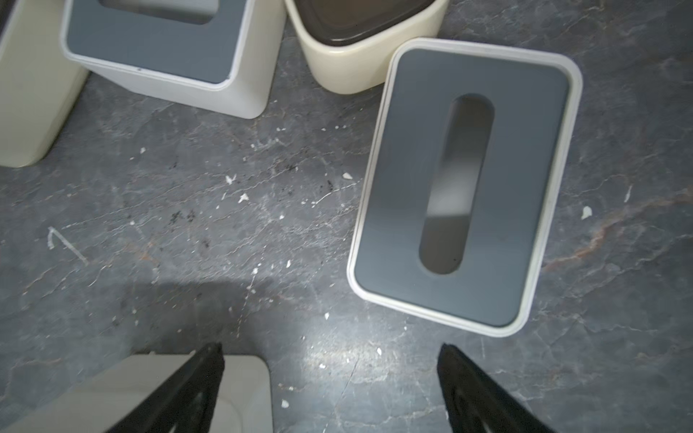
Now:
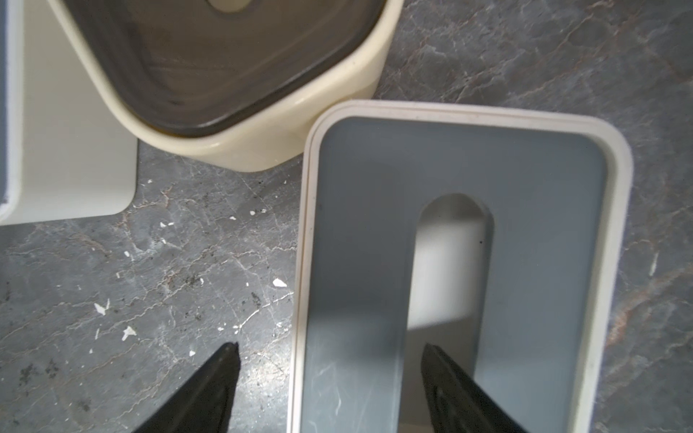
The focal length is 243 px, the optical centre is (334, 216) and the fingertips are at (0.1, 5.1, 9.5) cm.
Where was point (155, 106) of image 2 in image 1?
[314, 24]
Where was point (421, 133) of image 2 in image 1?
[456, 59]
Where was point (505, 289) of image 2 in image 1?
[497, 155]
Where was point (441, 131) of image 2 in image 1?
[468, 59]
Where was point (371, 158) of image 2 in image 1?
[426, 71]
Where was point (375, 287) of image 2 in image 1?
[419, 146]
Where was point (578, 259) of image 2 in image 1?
[546, 139]
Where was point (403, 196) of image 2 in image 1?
[442, 93]
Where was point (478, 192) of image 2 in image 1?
[487, 92]
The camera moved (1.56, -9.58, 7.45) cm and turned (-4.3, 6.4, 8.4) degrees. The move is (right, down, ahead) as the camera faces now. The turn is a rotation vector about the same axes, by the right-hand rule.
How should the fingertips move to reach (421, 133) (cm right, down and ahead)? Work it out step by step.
In image 1: (456, 59)
Lens distortion: small, but non-square pixels can throw off triangulation
Depth ≈ 9.6 cm
Right of the camera ≈ 3.5 cm
Down from the camera ≈ -3.1 cm
Offset = (right, down, depth) - fingertips = (3.5, -3.1, 9.6) - (0.1, 5.1, 9.5) = (3.4, -8.2, 0.1) cm
Is that point where the fingertips would close? no
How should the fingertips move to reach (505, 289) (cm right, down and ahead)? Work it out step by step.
In image 1: (497, 155)
Lens distortion: small
Corrected for the turn = (497, 155) rotated by (4.3, -6.4, -8.4) degrees = (452, 119)
Disparity in y = 119 - 289 = -170 px
Pixels from centre = 119 - 216 = -97 px
Depth = (focal length * move down - pixels from centre * move ahead) / disparity = (243 * (-9.58) - (-97) * 7.45) / (-170) = (-2327.94 - (-722.65)) / (-170) = -1605.29 / (-170) = 9.4 cm
Right of the camera = (x - centre x) * depth / focal length = (505 - 334) * 9.4 / 243 = 6.6 cm
Down from the camera = (y - centre y) * depth / focal length = (289 - 216) * 9.4 / 243 = 2.8 cm
Offset = (right, down, depth) - fingertips = (6.6, 2.8, 9.4) - (0.1, 5.1, 9.5) = (6.5, -2.3, -0.1) cm
Is that point where the fingertips would close? no
